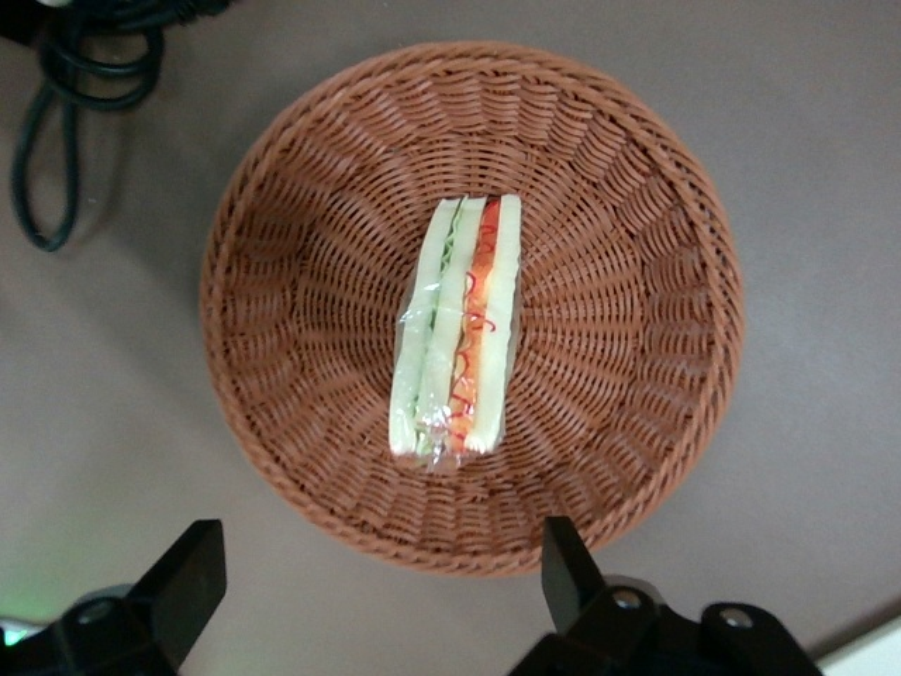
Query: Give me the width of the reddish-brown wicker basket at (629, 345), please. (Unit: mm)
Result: About 289 millimeters.
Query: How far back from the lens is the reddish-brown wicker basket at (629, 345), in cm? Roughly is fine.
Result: About 33 centimeters.
